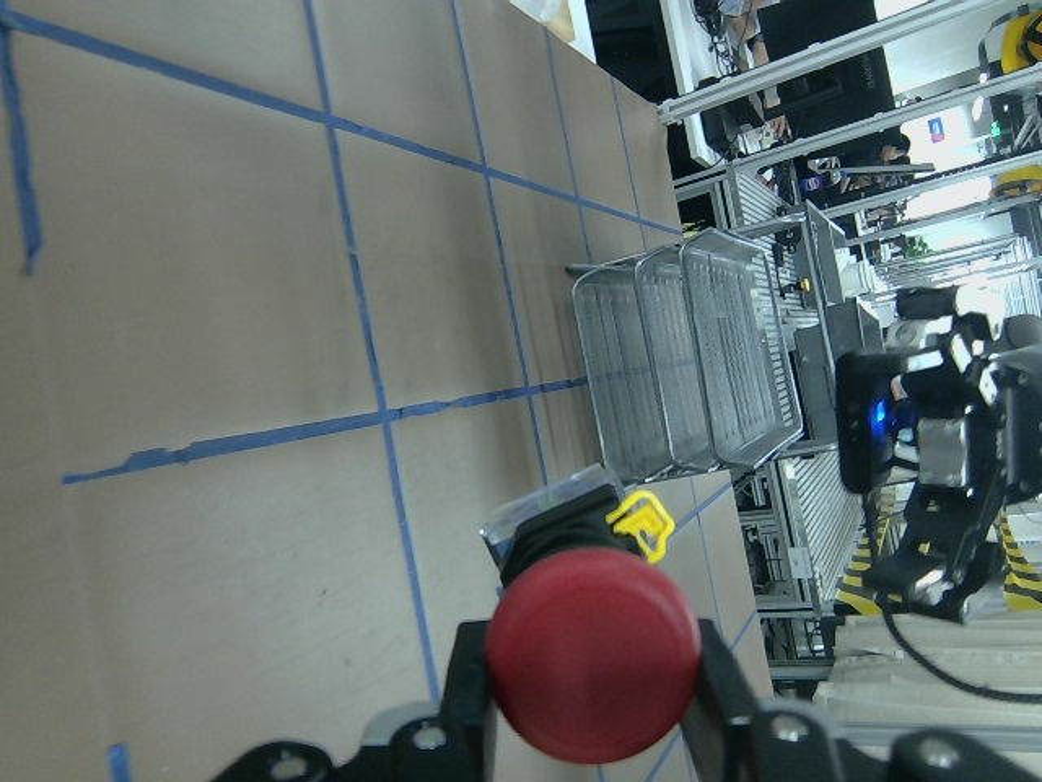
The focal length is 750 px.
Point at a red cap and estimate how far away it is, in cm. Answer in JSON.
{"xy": [595, 647], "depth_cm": 12.7}
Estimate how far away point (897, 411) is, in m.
0.368
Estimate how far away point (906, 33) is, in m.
1.189
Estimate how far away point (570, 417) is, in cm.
88.6
